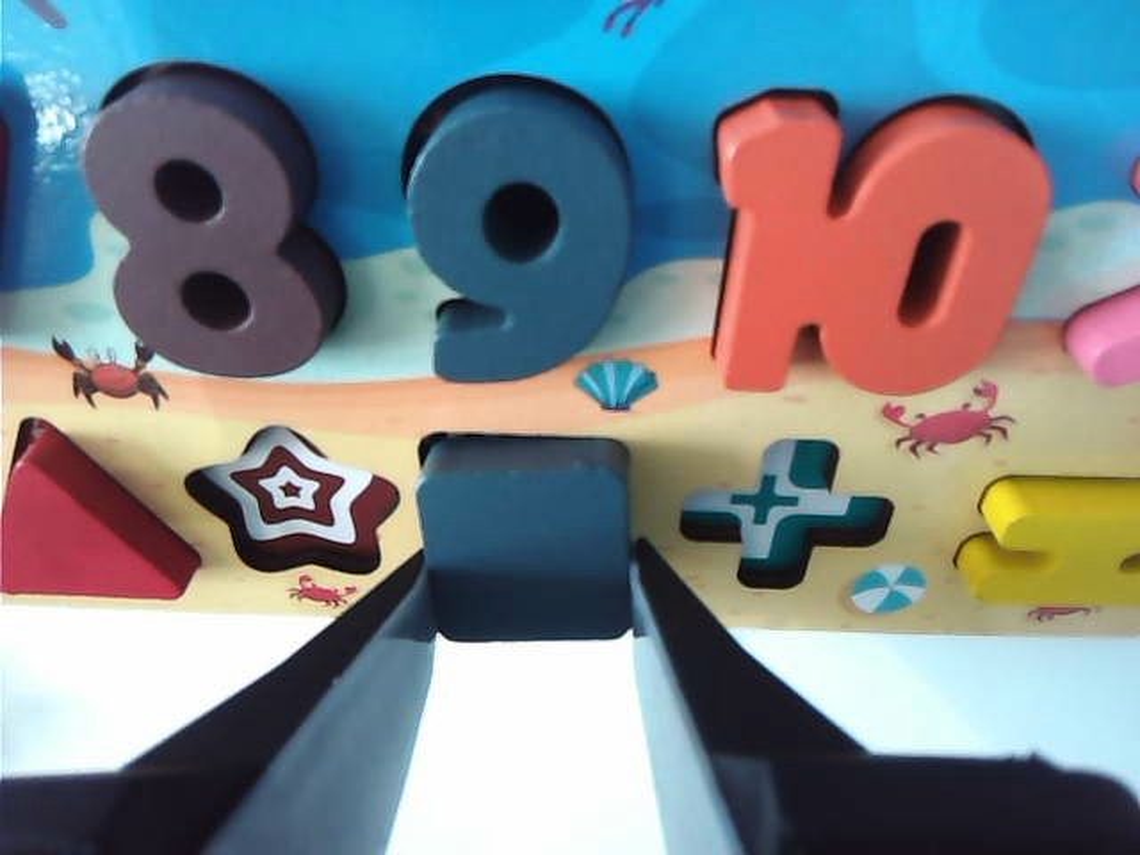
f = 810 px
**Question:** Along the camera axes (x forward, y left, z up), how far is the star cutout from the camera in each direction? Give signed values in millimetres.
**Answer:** (139, 50, -12)

